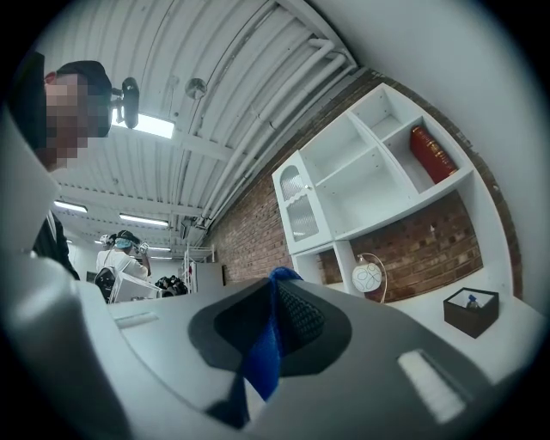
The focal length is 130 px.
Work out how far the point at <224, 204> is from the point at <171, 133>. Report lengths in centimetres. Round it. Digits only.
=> 148
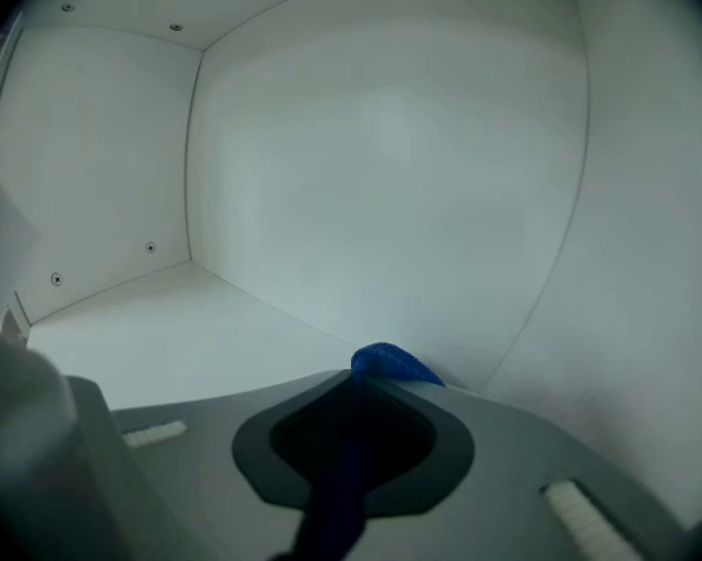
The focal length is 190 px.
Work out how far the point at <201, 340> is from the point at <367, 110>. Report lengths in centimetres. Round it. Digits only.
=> 21
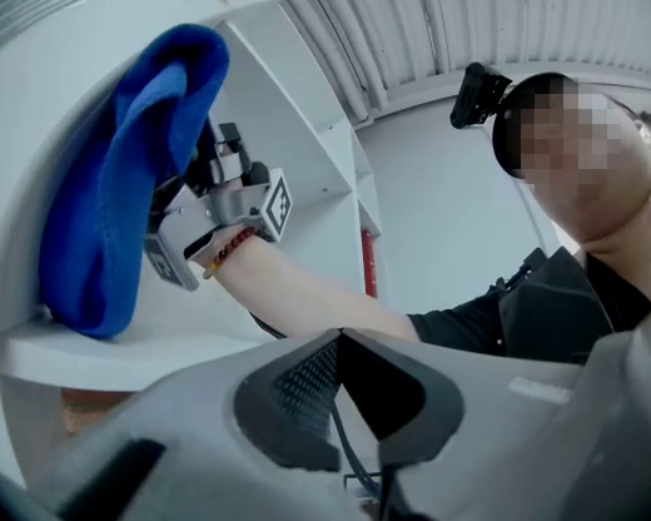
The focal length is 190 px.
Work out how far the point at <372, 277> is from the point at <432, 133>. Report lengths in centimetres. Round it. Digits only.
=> 116
